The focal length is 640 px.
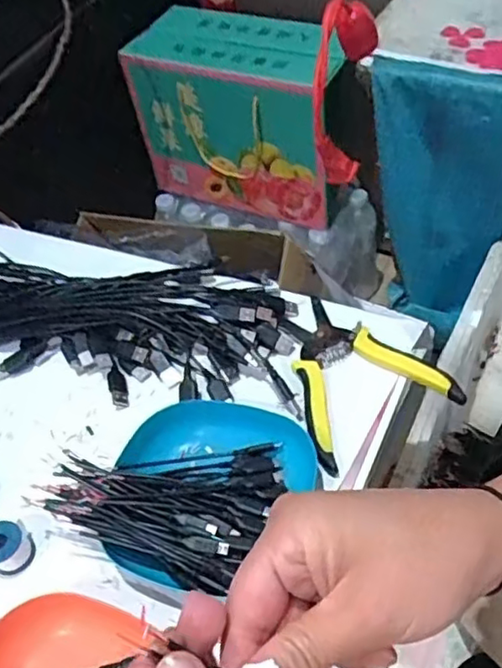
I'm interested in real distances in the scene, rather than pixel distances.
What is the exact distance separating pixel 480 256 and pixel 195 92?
1.523 ft

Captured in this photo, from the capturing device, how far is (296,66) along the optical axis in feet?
2.98

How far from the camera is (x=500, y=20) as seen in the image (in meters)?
0.80

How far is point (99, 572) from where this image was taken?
431 mm

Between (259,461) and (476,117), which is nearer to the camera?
(259,461)

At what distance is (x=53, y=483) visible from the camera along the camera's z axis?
0.43m

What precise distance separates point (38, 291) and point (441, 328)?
62.7 cm

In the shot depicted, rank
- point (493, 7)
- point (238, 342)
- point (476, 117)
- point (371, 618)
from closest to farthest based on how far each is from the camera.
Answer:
1. point (371, 618)
2. point (238, 342)
3. point (476, 117)
4. point (493, 7)

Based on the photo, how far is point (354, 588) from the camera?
0.22 metres

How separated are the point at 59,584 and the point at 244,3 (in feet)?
3.23

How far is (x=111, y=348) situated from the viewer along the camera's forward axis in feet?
1.80

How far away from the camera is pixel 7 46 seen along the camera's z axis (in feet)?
2.67

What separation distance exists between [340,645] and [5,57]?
812 millimetres

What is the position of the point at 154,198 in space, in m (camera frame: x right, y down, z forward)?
(-0.164, -0.227, 1.156)

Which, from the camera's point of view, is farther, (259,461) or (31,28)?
(31,28)

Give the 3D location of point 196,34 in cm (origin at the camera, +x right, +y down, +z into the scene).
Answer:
(-7.4, -42.1, 98.5)

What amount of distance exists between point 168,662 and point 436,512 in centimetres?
10.9

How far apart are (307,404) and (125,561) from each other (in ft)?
0.58

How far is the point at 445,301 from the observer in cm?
96.0

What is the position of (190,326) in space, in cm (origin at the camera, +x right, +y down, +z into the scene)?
(-4.9, -0.4, 53.1)

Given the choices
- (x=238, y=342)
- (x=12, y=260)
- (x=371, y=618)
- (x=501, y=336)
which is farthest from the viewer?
(x=501, y=336)

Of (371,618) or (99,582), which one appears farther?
(99,582)

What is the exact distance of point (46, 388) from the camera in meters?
0.55
